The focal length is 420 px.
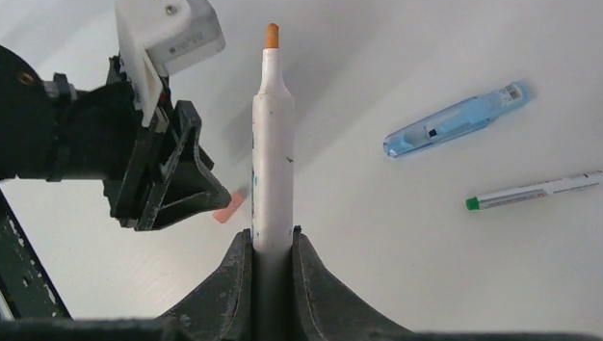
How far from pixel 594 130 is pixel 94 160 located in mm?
356

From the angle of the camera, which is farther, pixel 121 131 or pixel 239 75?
pixel 239 75

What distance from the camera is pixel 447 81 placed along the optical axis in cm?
36.7

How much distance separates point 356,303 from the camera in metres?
0.085

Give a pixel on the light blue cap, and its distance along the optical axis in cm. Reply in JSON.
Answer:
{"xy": [455, 121], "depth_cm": 34.5}

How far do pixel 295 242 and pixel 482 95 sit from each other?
28.5 cm

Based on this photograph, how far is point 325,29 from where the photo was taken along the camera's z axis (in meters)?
0.414

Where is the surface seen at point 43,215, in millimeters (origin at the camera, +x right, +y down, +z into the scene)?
(-277, 48, 428)

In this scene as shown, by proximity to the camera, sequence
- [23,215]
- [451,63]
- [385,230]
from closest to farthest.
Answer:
1. [385,230]
2. [451,63]
3. [23,215]

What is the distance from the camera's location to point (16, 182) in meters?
0.451

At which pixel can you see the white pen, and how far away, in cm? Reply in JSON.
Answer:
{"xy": [273, 145], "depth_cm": 11.8}

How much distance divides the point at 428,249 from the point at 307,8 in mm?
263

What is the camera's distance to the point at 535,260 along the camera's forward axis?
0.307 metres

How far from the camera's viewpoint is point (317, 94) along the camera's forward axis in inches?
15.49

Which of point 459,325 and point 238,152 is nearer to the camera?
point 459,325

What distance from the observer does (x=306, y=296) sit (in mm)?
89

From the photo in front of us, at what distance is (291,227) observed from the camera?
12.2cm

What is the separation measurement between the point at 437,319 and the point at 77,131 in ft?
0.908

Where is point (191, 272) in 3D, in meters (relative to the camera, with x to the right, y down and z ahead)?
(-0.100, 0.092, 0.367)
